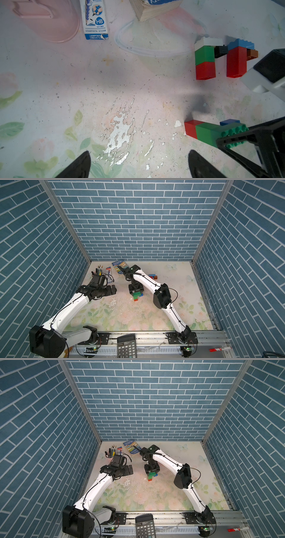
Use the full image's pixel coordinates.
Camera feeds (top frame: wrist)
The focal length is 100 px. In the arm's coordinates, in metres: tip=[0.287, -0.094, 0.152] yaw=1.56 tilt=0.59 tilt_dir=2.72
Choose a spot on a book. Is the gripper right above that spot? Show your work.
Book: pixel (154, 9)
Spot straight below the gripper: (123, 122)
Error right in the picture ≈ 0.063 m
Error up in the picture ≈ 0.243 m
Picture right, in the arm's axes = (cos(yaw), sin(yaw)) = (cos(1.56), sin(1.56)) = (0.011, 1.000)
Picture up, in the arm's axes = (-sin(yaw), cos(yaw)) = (-1.000, 0.011)
Move = error right × picture right + error up × picture up = 0.063 × (0.011, 1.000) + 0.243 × (-1.000, 0.011) = (-0.242, 0.066) m
Goal = tip + move = (0.287, -0.094) + (-0.242, 0.066) = (0.045, -0.028) m
Length of the move = √((-0.242)² + 0.066²) = 0.251 m
Lined up (within 0.02 m)? 0.251 ≥ 0.02, so no
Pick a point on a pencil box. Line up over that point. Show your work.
Pencil box: pixel (95, 20)
Spot straight below the gripper: (123, 122)
Error right in the picture ≈ -0.062 m
Error up in the picture ≈ 0.208 m
Picture right, in the arm's axes = (cos(yaw), sin(yaw)) = (cos(1.56), sin(1.56)) = (0.011, 1.000)
Picture up, in the arm's axes = (-sin(yaw), cos(yaw)) = (-1.000, 0.011)
Move = error right × picture right + error up × picture up = -0.062 × (0.011, 1.000) + 0.208 × (-1.000, 0.011) = (-0.209, -0.060) m
Goal = tip + move = (0.287, -0.094) + (-0.209, -0.060) = (0.078, -0.154) m
Length of the move = √((-0.209)² + (-0.060)²) = 0.217 m
Lined up to begin with (within 0.02 m)? 0.217 ≥ 0.02, so no
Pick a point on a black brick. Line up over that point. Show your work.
Black brick: pixel (220, 51)
Spot straight below the gripper: (123, 122)
Error right in the picture ≈ 0.252 m
Error up in the picture ≈ 0.170 m
Picture right, in the arm's axes = (cos(yaw), sin(yaw)) = (cos(1.56), sin(1.56)) = (0.011, 1.000)
Picture up, in the arm's axes = (-sin(yaw), cos(yaw)) = (-1.000, 0.011)
Move = error right × picture right + error up × picture up = 0.252 × (0.011, 1.000) + 0.170 × (-1.000, 0.011) = (-0.167, 0.254) m
Goal = tip + move = (0.287, -0.094) + (-0.167, 0.254) = (0.120, 0.160) m
Length of the move = √((-0.167)² + 0.254²) = 0.304 m
Lined up to begin with (within 0.02 m)? 0.304 ≥ 0.02, so no
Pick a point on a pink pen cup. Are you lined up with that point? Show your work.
Pink pen cup: pixel (46, 20)
Spot straight below the gripper: (123, 122)
Error right in the picture ≈ -0.125 m
Error up in the picture ≈ 0.163 m
Picture right, in the arm's axes = (cos(yaw), sin(yaw)) = (cos(1.56), sin(1.56)) = (0.011, 1.000)
Picture up, in the arm's axes = (-sin(yaw), cos(yaw)) = (-1.000, 0.011)
Move = error right × picture right + error up × picture up = -0.125 × (0.011, 1.000) + 0.163 × (-1.000, 0.011) = (-0.164, -0.123) m
Goal = tip + move = (0.287, -0.094) + (-0.164, -0.123) = (0.123, -0.217) m
Length of the move = √((-0.164)² + (-0.123)²) = 0.205 m
Lined up (within 0.02 m)? 0.205 ≥ 0.02, so no
